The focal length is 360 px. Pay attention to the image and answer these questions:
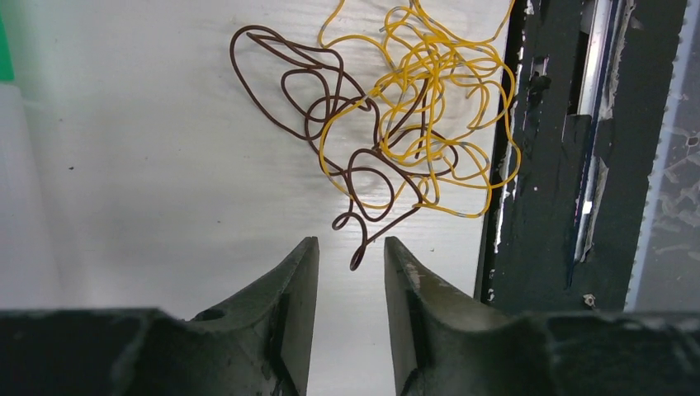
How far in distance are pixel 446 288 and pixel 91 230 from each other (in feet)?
0.579

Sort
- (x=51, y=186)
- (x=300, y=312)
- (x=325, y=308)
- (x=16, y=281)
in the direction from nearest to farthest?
1. (x=300, y=312)
2. (x=16, y=281)
3. (x=51, y=186)
4. (x=325, y=308)

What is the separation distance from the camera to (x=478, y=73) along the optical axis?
20.6cm

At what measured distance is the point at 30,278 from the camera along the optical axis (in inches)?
5.77

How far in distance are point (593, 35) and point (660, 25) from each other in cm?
4.8

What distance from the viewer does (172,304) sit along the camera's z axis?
192 mm

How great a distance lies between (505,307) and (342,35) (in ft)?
0.653

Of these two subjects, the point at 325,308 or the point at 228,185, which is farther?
the point at 325,308

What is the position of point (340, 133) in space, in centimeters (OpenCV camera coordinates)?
(-0.8, -3.6, 19.4)

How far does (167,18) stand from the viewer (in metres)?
0.165

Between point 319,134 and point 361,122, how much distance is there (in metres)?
0.025

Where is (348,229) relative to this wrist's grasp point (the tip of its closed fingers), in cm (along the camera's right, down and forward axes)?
(-0.2, -0.1, 5.7)

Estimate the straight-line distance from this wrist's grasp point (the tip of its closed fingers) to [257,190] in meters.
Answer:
0.069

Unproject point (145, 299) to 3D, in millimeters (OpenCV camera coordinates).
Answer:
(-111, 53, 188)

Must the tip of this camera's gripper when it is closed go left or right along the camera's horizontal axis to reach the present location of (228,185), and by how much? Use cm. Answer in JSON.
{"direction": "left", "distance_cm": 6.5}

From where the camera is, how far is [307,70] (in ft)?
0.602

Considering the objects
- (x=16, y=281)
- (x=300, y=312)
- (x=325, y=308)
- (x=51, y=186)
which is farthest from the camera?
(x=325, y=308)

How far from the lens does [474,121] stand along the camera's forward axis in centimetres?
21.1

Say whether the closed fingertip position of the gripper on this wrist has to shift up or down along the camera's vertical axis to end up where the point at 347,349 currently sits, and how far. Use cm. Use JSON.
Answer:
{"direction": "down", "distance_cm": 7.5}

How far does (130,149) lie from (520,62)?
0.219m

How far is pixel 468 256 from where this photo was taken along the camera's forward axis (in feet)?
0.750

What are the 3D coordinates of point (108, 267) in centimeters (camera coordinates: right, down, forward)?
(-12.6, 3.5, 18.1)

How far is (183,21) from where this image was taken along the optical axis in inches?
6.57

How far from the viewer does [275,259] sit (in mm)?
200

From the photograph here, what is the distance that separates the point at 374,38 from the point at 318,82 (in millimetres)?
38

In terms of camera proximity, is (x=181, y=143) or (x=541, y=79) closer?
(x=181, y=143)

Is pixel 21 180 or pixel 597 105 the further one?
pixel 597 105
